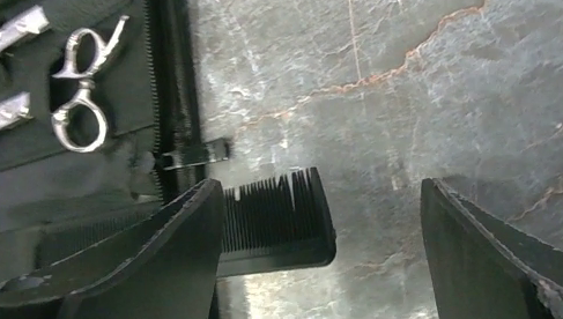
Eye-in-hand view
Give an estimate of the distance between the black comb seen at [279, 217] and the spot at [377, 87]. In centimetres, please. 5.4 centimetres
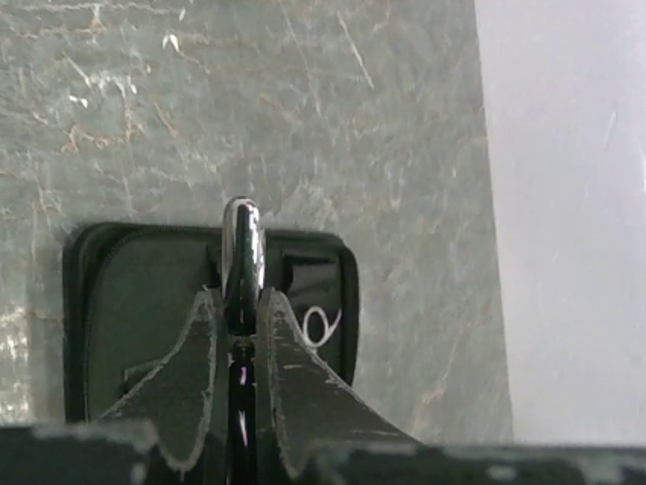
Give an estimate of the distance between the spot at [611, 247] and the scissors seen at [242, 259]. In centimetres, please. 75.5 centimetres
